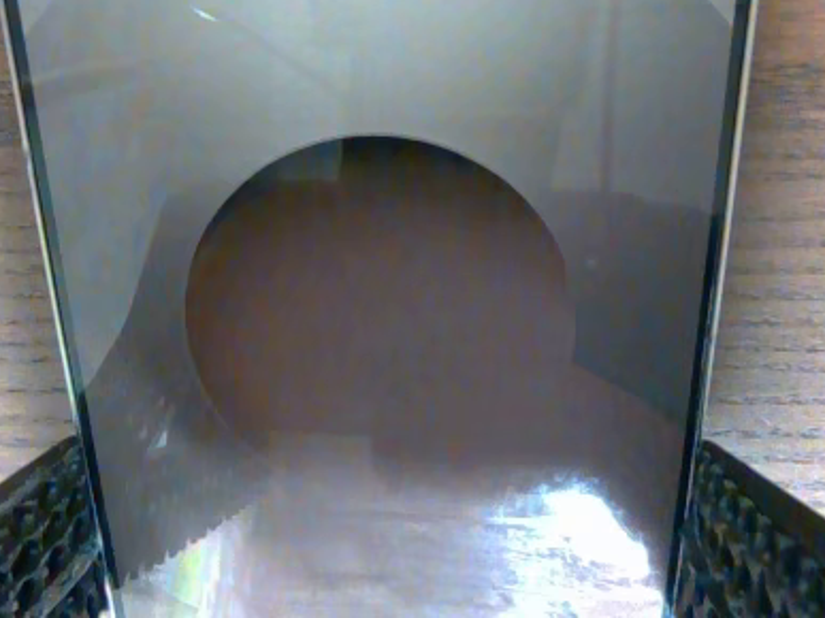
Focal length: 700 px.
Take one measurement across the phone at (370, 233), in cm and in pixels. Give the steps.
Physical span ~ 8.0 cm
Endpoints: (41, 233), (728, 233)
Apparent span = 728 - 41 = 687 px
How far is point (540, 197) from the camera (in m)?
0.08
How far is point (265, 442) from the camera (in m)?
0.09
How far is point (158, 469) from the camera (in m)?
0.09
